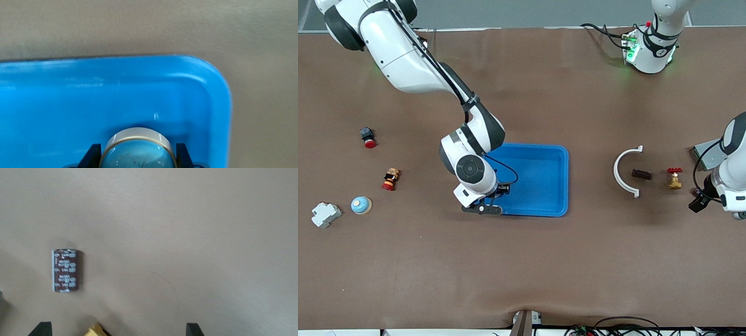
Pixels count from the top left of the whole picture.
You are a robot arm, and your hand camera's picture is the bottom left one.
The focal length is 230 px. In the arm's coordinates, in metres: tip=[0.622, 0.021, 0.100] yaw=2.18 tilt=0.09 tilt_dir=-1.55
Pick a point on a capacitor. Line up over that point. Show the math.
Capacitor: pixel (65, 270)
Where the gripper would land: (131, 298)
Offset right in the picture ≈ -0.069 m
Offset up in the picture ≈ 0.036 m
Picture right, in the arm's axes = (cos(yaw), sin(yaw)) = (cos(2.18), sin(2.18)) = (-0.572, 0.820)
Picture up, in the arm's axes = (-sin(yaw), cos(yaw)) = (-0.820, -0.572)
Move = offset right × picture right + offset up × picture up = -0.069 × (-0.572, 0.820) + 0.036 × (-0.820, -0.572) = (0.010, -0.077) m
Target = tip + move = (0.622, 0.021) + (0.010, -0.077) = (0.632, -0.056) m
Distance to move = √(0.010² + (-0.077)²) = 0.078 m
Lined up before the move (within 0.02 m)? 0.078 ≥ 0.02, so no
